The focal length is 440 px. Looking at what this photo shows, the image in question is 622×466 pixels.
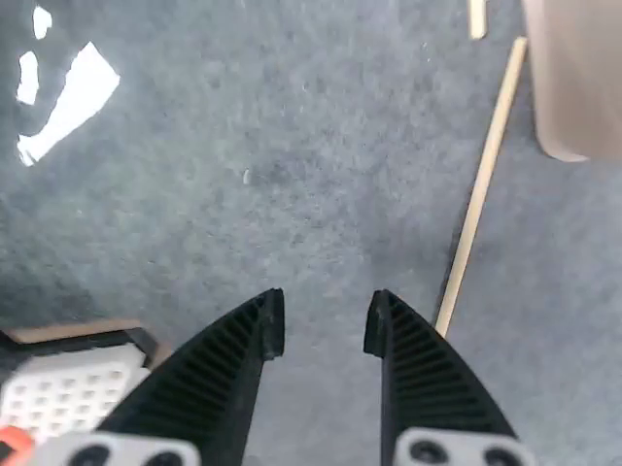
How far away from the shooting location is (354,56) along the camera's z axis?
17.8cm

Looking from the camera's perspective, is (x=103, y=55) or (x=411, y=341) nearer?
(x=411, y=341)

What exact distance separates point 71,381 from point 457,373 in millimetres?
179

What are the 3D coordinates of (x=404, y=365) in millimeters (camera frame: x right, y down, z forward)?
(19, 29, 98)

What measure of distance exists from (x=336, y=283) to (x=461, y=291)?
6.3cm

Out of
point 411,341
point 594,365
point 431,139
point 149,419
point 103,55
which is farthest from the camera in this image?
point 594,365

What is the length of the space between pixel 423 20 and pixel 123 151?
0.133 m

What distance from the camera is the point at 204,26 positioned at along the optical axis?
0.558ft

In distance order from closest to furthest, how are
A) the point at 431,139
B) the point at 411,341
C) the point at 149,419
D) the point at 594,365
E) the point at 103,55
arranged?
the point at 149,419 → the point at 411,341 → the point at 103,55 → the point at 431,139 → the point at 594,365

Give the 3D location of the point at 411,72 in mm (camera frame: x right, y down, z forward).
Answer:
(38, -67, 182)

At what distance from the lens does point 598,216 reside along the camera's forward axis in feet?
0.694

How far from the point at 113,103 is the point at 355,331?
0.487 ft

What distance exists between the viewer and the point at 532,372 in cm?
23.7

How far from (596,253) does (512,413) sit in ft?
0.323

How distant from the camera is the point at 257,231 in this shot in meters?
0.198

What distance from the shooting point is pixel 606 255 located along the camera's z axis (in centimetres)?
21.9

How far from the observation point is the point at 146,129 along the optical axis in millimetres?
180

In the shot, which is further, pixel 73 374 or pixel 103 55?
pixel 73 374

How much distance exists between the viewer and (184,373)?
94 mm

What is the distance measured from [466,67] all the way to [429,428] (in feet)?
0.503

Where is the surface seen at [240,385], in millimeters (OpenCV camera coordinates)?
(-17, 33, 94)

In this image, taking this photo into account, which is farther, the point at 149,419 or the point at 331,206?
the point at 331,206

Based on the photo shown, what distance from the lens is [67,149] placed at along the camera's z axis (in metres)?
0.179
